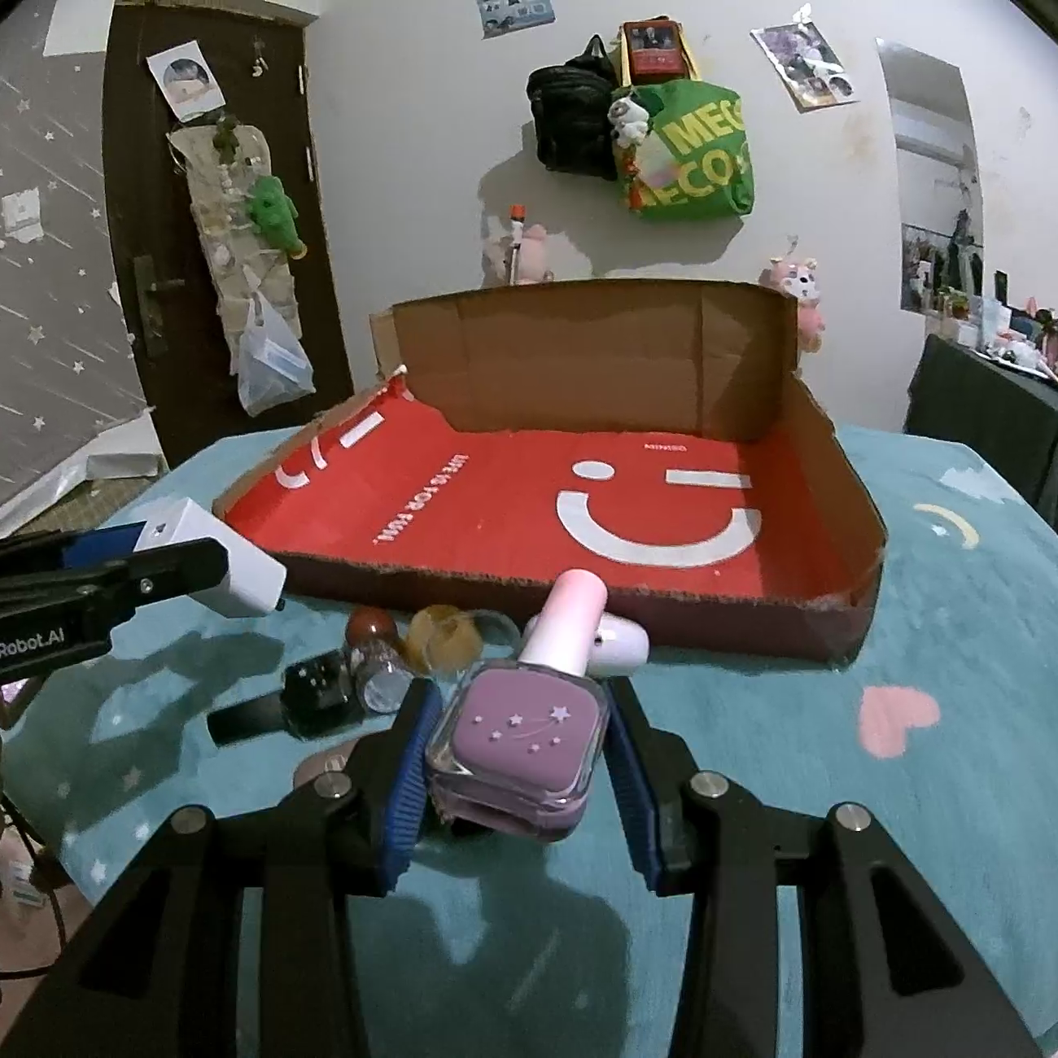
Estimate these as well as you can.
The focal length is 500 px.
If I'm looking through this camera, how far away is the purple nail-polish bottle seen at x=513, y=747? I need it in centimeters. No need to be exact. 9 centimeters.
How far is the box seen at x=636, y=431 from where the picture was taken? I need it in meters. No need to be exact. 0.42 meters.
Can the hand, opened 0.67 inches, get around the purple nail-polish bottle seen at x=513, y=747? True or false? False.
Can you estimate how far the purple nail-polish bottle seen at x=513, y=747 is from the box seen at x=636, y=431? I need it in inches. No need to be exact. 15 inches.
